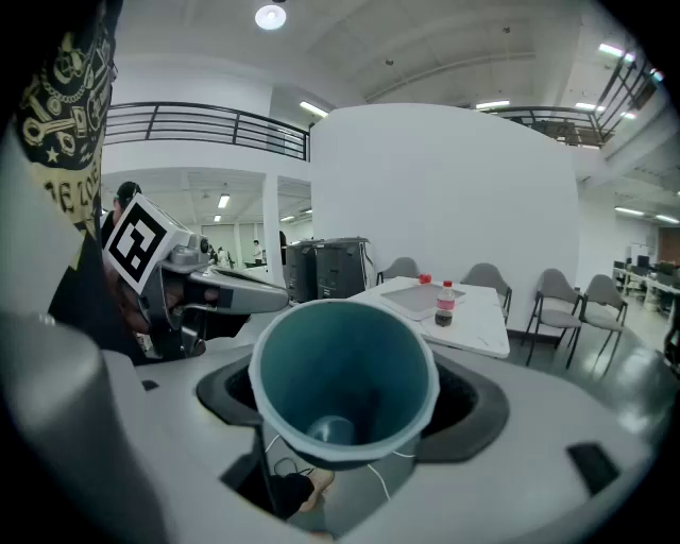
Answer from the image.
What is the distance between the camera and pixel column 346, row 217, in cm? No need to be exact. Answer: Roughly 257 centimetres.
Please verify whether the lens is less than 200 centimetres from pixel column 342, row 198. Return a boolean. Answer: False
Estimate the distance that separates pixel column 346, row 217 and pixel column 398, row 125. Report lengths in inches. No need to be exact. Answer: Roughly 61 inches.
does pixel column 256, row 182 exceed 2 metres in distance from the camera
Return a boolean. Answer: True
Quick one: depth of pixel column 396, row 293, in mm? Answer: Roughly 782 millimetres.
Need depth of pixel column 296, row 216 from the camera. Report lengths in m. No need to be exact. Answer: Roughly 5.68 metres.
